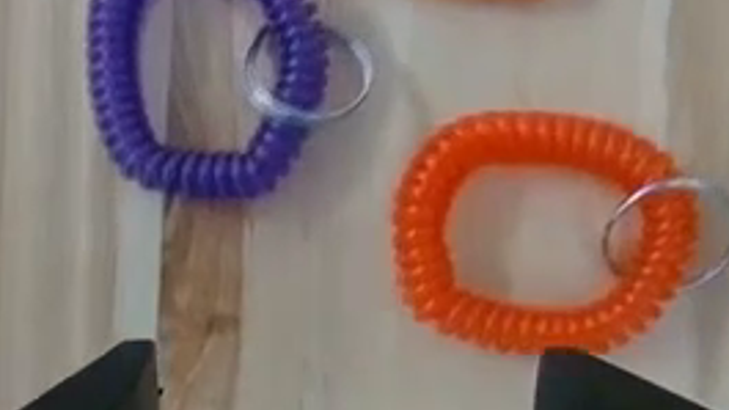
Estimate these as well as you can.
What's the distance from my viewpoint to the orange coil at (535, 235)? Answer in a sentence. From where the picture was taken, the orange coil at (535, 235) is about 6.8 inches away.
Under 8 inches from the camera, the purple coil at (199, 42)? yes
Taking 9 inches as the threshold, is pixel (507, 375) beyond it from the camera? no
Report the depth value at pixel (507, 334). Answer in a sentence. From the viewpoint of this photo, pixel (507, 334) is 6.5 inches away.
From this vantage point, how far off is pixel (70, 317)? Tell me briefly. The range from the camera to pixel (70, 317) is 6.3 inches.
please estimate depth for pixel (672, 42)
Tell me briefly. The distance between the lens and pixel (672, 42) is 7.0 inches.
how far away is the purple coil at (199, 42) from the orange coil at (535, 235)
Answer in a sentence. The segment joining the orange coil at (535, 235) and the purple coil at (199, 42) has a length of 2.9 inches.
